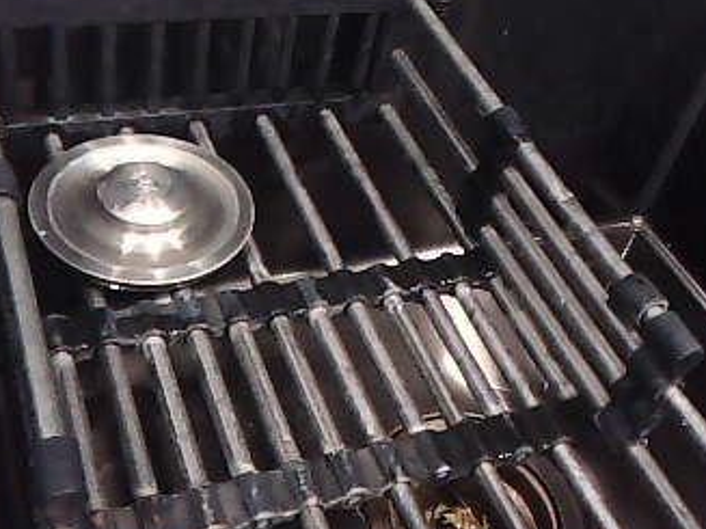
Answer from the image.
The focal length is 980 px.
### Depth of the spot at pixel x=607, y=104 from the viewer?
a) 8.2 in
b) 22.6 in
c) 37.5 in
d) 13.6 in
b)

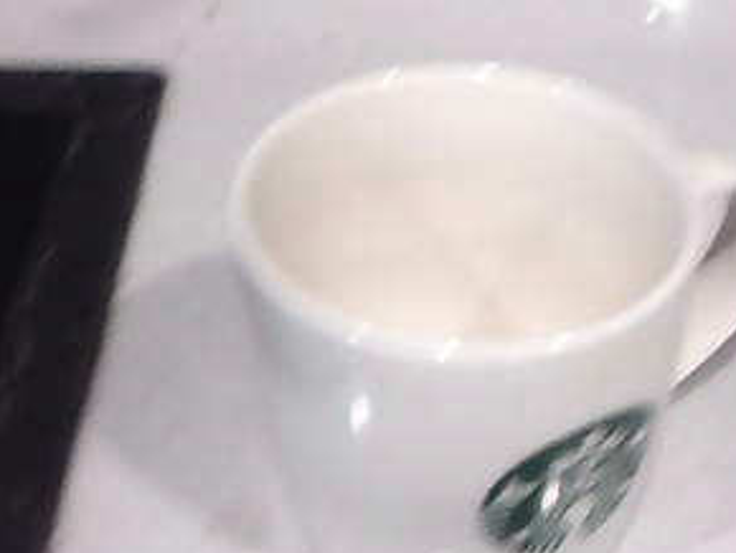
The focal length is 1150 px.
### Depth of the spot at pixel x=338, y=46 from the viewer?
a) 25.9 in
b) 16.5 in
b)

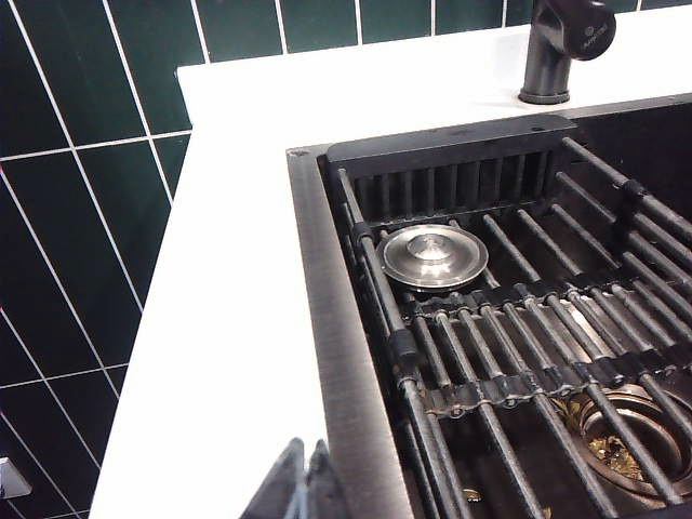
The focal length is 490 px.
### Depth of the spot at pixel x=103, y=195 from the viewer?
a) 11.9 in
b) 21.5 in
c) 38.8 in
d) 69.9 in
b)

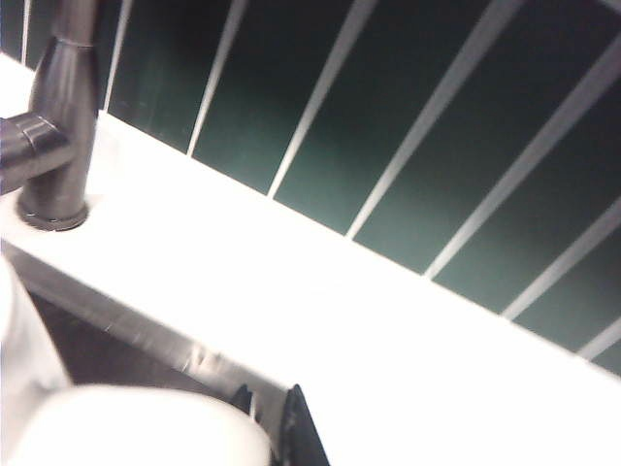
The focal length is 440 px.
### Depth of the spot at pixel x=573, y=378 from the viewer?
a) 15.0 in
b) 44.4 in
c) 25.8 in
a)

